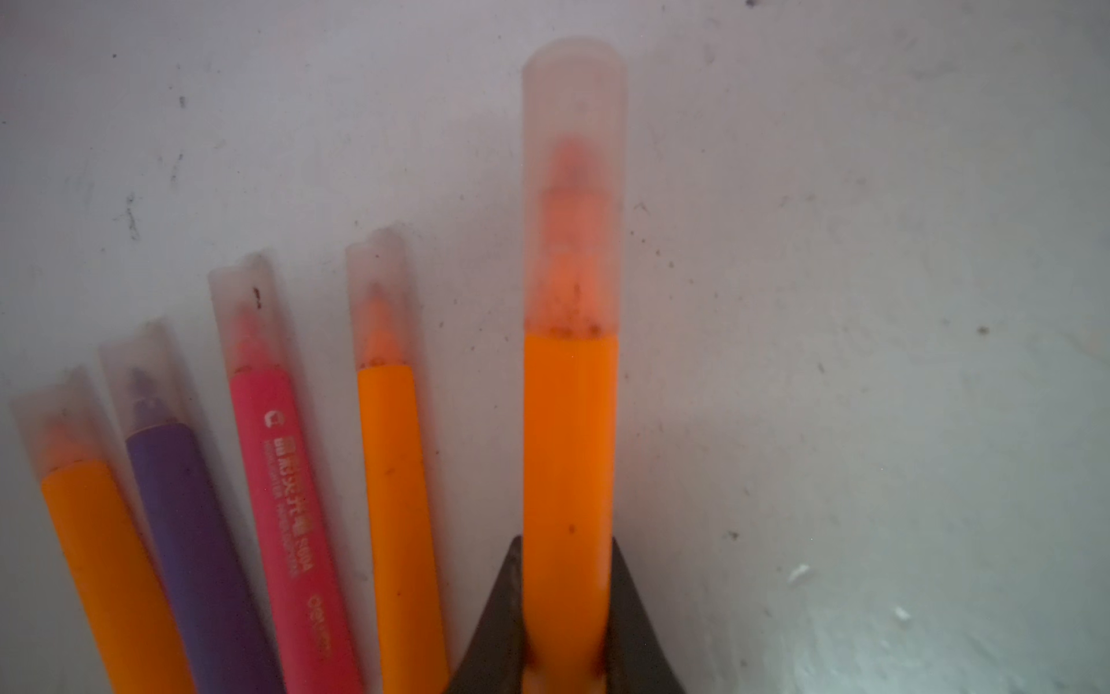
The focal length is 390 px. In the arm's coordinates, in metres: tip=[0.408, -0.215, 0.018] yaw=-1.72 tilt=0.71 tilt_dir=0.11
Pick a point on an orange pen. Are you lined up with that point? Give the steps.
Orange pen: pixel (406, 591)
Spot straight below the gripper: (556, 566)
Gap right in the image ≈ -0.038 m
Gap up in the image ≈ -0.007 m
Image right, in the arm's axes = (cos(yaw), sin(yaw)) = (cos(-1.72), sin(-1.72)) = (-0.149, -0.989)
Image up, in the arm's axes = (-sin(yaw), cos(yaw)) = (0.989, -0.149)
Move = gap right × image right + gap up × image up = -0.038 × (-0.149, -0.989) + (-0.007) × (0.989, -0.149) = (-0.001, 0.039) m
Goal = tip + move = (0.408, -0.215) + (-0.001, 0.039) = (0.407, -0.176) m
Length of the move = √((-0.001)² + 0.039²) = 0.039 m
Lined up (within 0.02 m)? 0.039 ≥ 0.02, so no
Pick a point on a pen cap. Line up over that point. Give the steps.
Pen cap: pixel (136, 360)
Spot straight below the gripper: (556, 566)
Gap right in the image ≈ -0.158 m
Gap up in the image ≈ 0.055 m
Image right, in the arm's axes = (cos(yaw), sin(yaw)) = (cos(-1.72), sin(-1.72)) = (-0.149, -0.989)
Image up, in the arm's axes = (-sin(yaw), cos(yaw)) = (0.989, -0.149)
Move = gap right × image right + gap up × image up = -0.158 × (-0.149, -0.989) + 0.055 × (0.989, -0.149) = (0.078, 0.148) m
Goal = tip + move = (0.408, -0.215) + (0.078, 0.148) = (0.486, -0.067) m
Length of the move = √(0.078² + 0.148²) = 0.167 m
Already lined up (within 0.02 m)? 0.167 ≥ 0.02, so no
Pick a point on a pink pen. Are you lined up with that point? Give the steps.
Pink pen: pixel (306, 601)
Spot straight below the gripper: (556, 566)
Gap right in the image ≈ -0.069 m
Gap up in the image ≈ -0.011 m
Image right, in the arm's axes = (cos(yaw), sin(yaw)) = (cos(-1.72), sin(-1.72)) = (-0.149, -0.989)
Image up, in the arm's axes = (-sin(yaw), cos(yaw)) = (0.989, -0.149)
Move = gap right × image right + gap up × image up = -0.069 × (-0.149, -0.989) + (-0.011) × (0.989, -0.149) = (-0.001, 0.070) m
Goal = tip + move = (0.408, -0.215) + (-0.001, 0.070) = (0.407, -0.145) m
Length of the move = √((-0.001)² + 0.070²) = 0.070 m
Lined up (within 0.02 m)? 0.070 ≥ 0.02, so no
